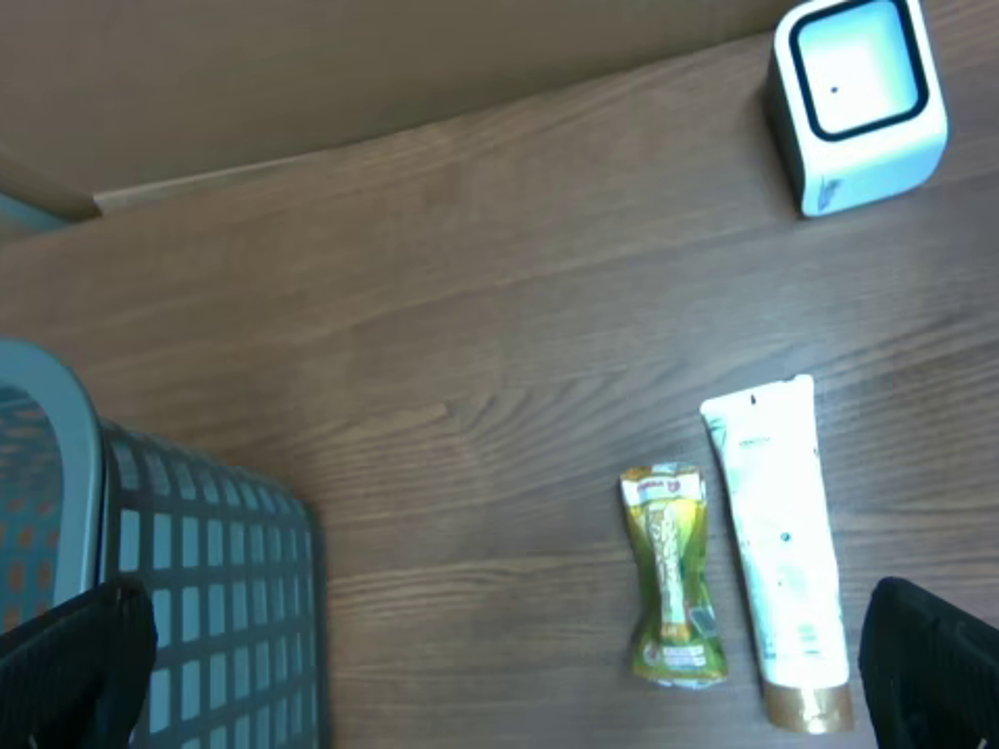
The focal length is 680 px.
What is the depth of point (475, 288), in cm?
55.2
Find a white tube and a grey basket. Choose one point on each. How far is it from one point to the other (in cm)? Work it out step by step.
White tube: at (764, 417), depth ~ 44.3 cm
Grey basket: at (5, 502), depth ~ 48.9 cm
Offset in the image plane ~ 53.9 cm
Depth offset = 48.9 - 44.3 = 4.6 cm
Distance = sqrt(offset in the image plane**2 + depth offset**2) = sqrt(53.9**2 + 4.6**2) = 54.1 cm
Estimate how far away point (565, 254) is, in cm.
53.9
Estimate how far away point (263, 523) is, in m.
0.432
